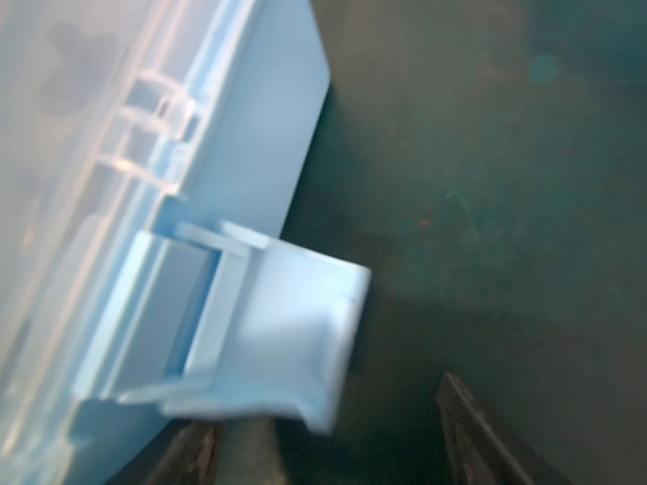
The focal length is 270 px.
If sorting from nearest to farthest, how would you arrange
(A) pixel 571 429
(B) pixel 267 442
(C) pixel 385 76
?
(A) pixel 571 429
(B) pixel 267 442
(C) pixel 385 76

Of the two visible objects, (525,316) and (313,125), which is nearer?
(525,316)

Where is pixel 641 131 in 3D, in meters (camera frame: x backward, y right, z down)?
(-0.105, 0.125, -0.041)

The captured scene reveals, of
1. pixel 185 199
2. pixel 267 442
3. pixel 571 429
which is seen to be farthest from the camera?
pixel 267 442

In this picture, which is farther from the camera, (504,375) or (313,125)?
(313,125)

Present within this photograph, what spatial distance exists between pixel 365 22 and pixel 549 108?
103mm

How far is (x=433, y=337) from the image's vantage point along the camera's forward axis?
0.10m

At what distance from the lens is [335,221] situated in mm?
129

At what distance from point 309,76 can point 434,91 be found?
6.3 centimetres

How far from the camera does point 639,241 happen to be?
0.10m

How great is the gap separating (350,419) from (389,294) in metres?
0.05

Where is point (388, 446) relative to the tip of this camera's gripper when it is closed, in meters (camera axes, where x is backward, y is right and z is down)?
(-0.005, 0.023, 0.020)

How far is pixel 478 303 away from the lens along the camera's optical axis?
0.342 feet

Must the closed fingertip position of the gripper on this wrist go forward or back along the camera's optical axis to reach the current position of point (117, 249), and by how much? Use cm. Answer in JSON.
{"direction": "back", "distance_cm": 3.7}

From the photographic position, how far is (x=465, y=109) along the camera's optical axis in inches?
4.93

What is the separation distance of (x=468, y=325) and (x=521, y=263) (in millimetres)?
30

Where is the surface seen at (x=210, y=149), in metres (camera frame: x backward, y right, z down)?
(-0.071, -0.029, -0.023)

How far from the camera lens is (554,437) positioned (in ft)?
0.29

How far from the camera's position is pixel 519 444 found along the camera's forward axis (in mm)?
64

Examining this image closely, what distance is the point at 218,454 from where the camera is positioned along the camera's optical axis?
91mm

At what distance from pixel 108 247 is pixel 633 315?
0.513ft

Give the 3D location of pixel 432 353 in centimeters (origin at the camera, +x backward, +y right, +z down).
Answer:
(-10.4, 4.2, 3.9)

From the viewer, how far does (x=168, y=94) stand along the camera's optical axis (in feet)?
0.22

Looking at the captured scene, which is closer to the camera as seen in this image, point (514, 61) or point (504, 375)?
point (504, 375)

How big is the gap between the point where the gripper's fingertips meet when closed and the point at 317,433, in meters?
0.02

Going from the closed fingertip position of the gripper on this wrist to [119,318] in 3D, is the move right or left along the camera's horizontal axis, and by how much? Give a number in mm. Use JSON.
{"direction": "left", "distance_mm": 41}
